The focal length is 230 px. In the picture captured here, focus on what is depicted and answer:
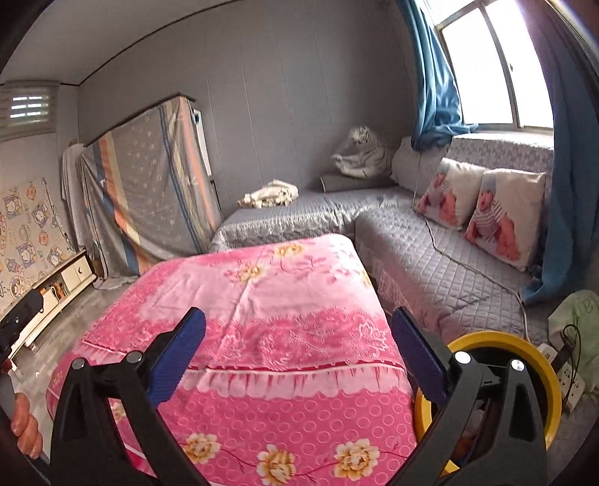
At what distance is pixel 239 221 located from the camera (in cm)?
157.3

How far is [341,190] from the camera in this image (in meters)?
2.03

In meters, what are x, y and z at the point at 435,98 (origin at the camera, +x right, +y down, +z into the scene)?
(1.062, -1.129, 1.305)

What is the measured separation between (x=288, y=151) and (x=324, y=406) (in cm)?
227.4

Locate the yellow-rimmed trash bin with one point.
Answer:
[498,338]

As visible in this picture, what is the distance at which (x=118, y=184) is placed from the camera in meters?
1.74

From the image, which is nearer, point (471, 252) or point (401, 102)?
point (471, 252)

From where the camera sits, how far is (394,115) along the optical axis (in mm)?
2037

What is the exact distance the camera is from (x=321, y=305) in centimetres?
40.9

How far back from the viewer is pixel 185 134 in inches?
64.81

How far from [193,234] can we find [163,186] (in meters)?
0.54

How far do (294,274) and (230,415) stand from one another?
0.35m

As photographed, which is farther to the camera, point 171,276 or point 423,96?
point 423,96

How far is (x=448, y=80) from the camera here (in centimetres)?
124.0

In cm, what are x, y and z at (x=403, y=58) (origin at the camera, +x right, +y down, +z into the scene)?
(117.0, -207.6, 176.5)

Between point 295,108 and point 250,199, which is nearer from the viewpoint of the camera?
point 250,199

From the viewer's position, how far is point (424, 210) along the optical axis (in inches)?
44.94

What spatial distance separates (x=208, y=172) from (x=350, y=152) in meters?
1.41
